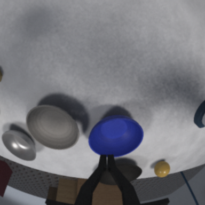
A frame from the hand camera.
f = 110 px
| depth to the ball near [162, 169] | 0.281 m |
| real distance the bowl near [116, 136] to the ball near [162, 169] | 0.207 m |
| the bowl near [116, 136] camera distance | 0.241 m |
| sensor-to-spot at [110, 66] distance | 0.177 m |
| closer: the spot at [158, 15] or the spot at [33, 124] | the spot at [158, 15] |
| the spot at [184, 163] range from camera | 0.369 m |
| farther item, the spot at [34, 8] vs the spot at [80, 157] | the spot at [80, 157] |
